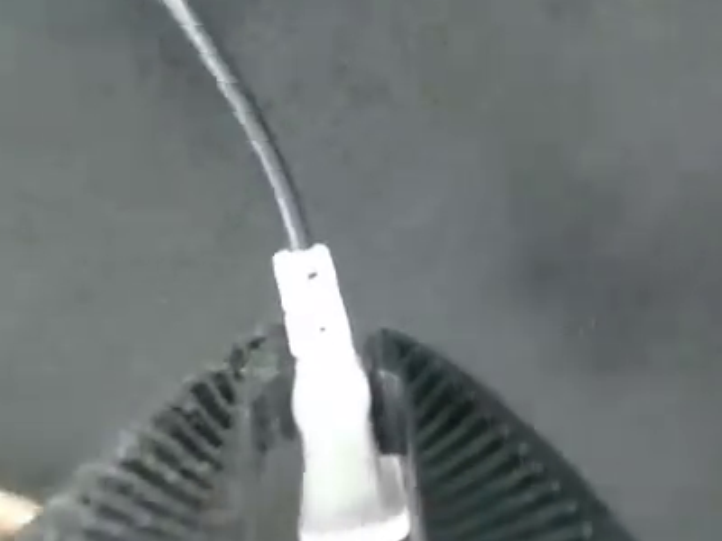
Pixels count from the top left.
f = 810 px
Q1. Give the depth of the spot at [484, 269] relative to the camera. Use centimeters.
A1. Around 19.1 centimeters.

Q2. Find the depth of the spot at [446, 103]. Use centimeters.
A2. Around 17.4 centimeters.

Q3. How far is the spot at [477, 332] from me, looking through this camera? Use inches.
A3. Around 7.8 inches.

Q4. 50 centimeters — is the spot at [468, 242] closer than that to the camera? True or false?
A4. True.

